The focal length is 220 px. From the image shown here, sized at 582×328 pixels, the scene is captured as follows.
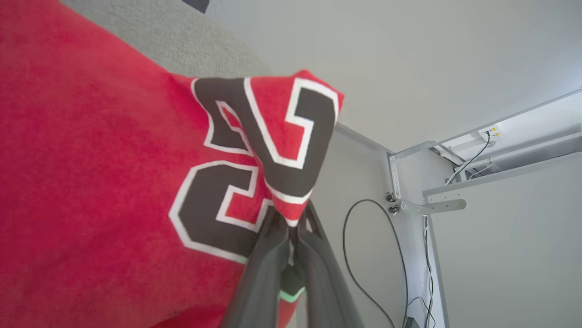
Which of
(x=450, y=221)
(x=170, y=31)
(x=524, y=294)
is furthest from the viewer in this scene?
(x=450, y=221)

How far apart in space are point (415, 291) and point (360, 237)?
23.6cm

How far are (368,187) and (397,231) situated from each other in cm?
14.8

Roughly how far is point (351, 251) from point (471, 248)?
0.34 m

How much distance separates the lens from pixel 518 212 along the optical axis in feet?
1.78

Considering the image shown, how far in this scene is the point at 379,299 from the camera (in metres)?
0.52

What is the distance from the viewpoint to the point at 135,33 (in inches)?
7.33

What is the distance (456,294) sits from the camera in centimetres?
56.5

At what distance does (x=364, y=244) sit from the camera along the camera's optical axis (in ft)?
1.82

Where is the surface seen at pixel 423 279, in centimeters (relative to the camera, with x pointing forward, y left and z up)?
(64.2, -38.8, -34.1)

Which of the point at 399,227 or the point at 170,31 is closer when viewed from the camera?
the point at 170,31

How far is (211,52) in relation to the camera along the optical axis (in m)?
0.24

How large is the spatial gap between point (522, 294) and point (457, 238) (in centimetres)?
17.4

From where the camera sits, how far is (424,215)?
28.85 inches

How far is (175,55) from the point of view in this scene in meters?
0.20

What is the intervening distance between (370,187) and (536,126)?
676 millimetres

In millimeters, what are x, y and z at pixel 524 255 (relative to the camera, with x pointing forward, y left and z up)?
(501, -553, -219)

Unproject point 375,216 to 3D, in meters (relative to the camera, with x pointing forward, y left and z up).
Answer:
(0.615, -0.233, -0.148)

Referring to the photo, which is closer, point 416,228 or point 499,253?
point 499,253

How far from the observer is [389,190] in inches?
27.42

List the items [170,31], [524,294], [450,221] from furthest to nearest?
[450,221]
[524,294]
[170,31]

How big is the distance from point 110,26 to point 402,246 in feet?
2.42

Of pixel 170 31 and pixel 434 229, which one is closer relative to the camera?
pixel 170 31
